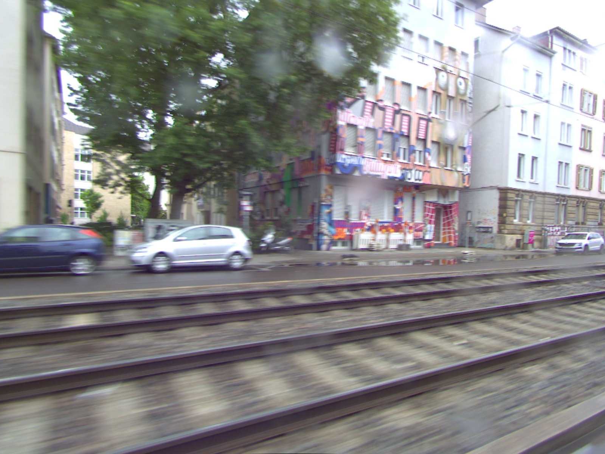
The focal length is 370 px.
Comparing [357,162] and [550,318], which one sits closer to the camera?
[550,318]

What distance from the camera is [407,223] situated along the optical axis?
2597cm

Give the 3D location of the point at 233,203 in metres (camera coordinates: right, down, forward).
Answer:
(-6.73, -2.16, 35.96)

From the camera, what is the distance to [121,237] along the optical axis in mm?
16047

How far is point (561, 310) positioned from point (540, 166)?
1121 inches

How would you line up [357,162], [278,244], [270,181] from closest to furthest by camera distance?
1. [278,244]
2. [357,162]
3. [270,181]

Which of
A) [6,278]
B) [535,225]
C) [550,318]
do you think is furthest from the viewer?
[535,225]

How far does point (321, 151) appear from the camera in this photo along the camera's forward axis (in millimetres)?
21939

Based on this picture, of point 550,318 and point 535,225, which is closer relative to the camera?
point 550,318

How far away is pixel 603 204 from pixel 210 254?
4190 centimetres

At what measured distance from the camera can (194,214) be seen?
146ft

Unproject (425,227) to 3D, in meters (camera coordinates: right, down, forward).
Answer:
(8.80, 0.04, 26.92)

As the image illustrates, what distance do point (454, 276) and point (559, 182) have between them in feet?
91.5

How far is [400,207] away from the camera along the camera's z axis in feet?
83.8

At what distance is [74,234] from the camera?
11.0 metres

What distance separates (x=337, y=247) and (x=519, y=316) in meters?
15.5

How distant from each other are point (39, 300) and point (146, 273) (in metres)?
4.75

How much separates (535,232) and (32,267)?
3330cm

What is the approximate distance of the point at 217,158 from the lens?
17.2 metres

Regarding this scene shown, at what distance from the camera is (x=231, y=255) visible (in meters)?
13.2

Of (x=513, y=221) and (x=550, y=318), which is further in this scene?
(x=513, y=221)

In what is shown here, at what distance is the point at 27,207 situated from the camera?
1806 centimetres

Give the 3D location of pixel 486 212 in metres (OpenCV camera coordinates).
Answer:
(14.39, -1.10, 29.47)
